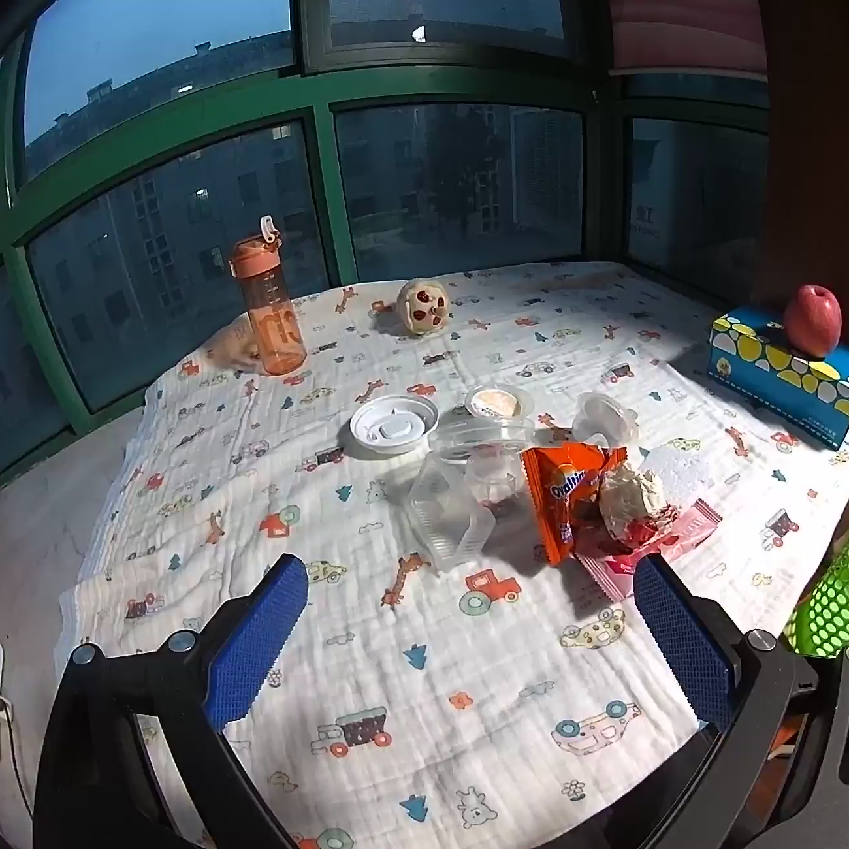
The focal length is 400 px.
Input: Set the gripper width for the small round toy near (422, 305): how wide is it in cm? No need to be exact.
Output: Close to 8cm.
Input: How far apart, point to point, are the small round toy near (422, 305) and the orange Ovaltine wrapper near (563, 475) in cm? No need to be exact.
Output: roughly 42cm
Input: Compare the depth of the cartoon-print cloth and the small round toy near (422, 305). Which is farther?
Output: The small round toy, it's more distant.
